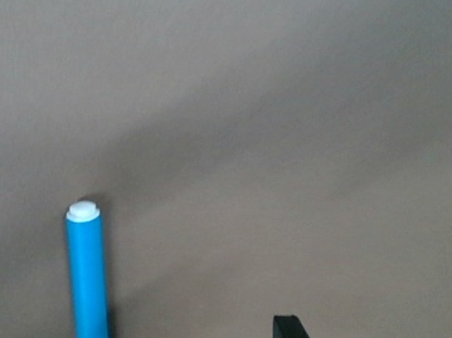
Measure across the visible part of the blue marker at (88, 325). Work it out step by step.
True size: about 1.5 cm
Endpoints: (76, 326), (108, 324)
Size in the image = sqrt((108 - 76)^2 + (326 - 324)^2) = 32 px
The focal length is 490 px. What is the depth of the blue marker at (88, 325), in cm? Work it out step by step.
Depth = focal length * true size / size in the image = 490 * 1.5 / 32 = 23.0 cm
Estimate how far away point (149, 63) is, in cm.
22.0
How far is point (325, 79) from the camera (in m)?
0.231
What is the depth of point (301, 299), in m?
0.259
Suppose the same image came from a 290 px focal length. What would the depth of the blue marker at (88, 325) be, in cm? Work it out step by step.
Depth = focal length * true size / size in the image = 290 * 1.5 / 32 = 13.6 cm
